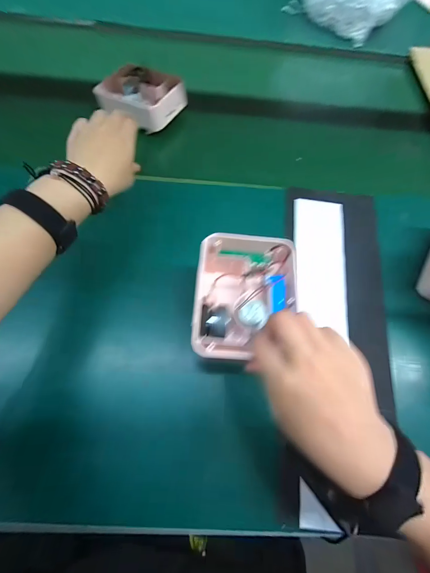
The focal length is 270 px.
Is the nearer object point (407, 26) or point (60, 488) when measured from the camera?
point (60, 488)

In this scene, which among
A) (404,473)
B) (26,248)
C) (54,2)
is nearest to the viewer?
(404,473)

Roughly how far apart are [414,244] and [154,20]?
1212 mm

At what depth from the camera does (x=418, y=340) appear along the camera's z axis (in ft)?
1.425

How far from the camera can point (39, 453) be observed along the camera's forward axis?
12.99 inches

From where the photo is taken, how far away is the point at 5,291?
229mm

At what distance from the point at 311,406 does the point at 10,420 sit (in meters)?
0.328

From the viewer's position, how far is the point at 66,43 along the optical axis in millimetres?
852

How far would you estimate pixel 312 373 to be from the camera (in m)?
0.189

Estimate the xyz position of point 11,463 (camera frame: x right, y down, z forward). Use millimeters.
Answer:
(-231, 202, 306)

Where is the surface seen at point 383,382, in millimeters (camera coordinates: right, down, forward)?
(209, 119, 335)

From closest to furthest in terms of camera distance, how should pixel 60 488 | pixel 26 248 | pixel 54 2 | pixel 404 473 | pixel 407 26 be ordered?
pixel 404 473
pixel 26 248
pixel 60 488
pixel 407 26
pixel 54 2

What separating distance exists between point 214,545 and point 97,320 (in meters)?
0.295

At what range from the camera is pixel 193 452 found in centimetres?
44.3

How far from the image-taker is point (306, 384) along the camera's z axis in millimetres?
189

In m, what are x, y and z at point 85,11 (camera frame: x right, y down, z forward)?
(-0.425, -0.905, 0.886)

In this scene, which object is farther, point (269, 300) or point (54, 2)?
point (54, 2)

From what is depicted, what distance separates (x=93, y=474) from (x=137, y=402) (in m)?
0.104

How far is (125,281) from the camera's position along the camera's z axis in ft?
1.378

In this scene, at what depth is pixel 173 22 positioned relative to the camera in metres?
1.019

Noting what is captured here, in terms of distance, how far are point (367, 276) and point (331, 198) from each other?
0.451ft

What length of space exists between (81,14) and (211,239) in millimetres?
1119

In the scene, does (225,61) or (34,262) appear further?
(225,61)
